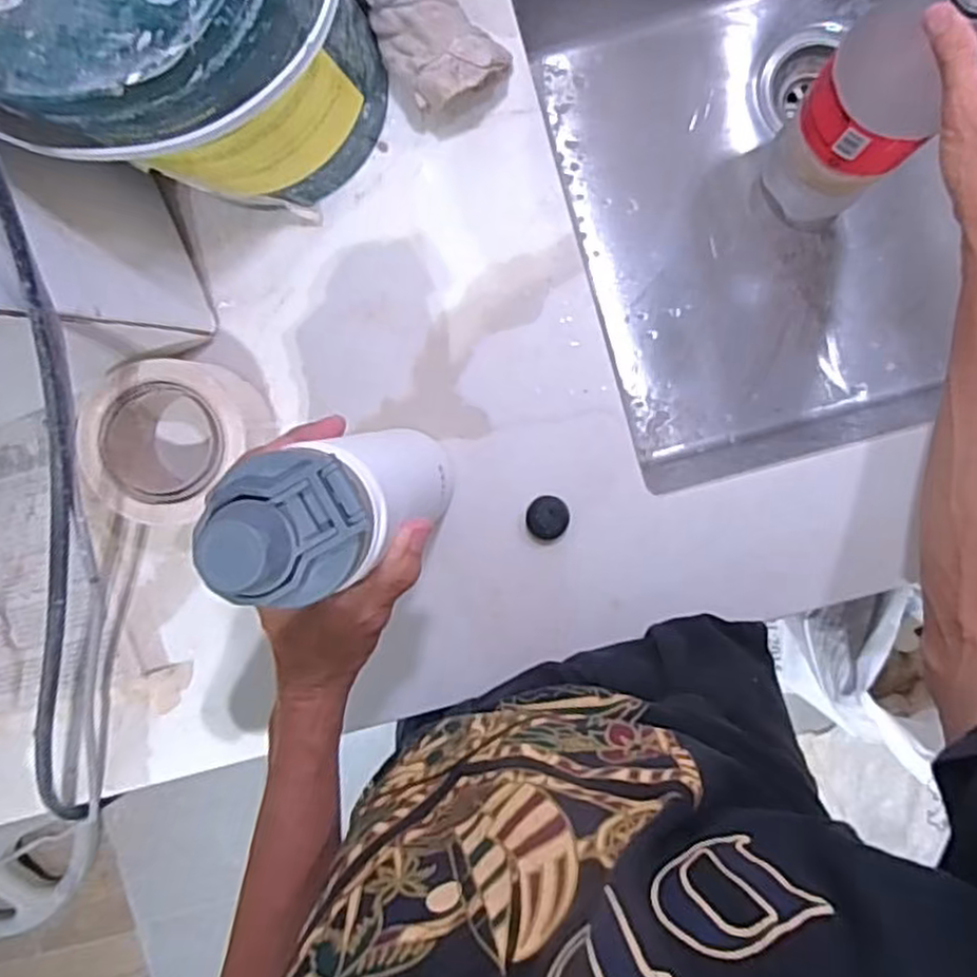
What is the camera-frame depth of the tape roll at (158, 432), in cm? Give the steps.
Edges: (76, 442), (249, 443)
Actual size across the view ≈ 11.4 cm
Size in pixels = √((249 - 76)² + (443 - 442)²) = 173 px
Focal length ≈ 750 px
Distance from the camera = focal length × actual size / size in pixels = 750 × 11.4 / 173 = 49.4 cm
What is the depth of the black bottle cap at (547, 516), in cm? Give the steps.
Edges: (547, 495), (547, 544)
Actual size across the view ≈ 3.4 cm
Size in pixels = 544 - 495 = 49 px
Distance from the camera = focal length × actual size / size in pixels = 750 × 3.4 / 49 = 52.0 cm
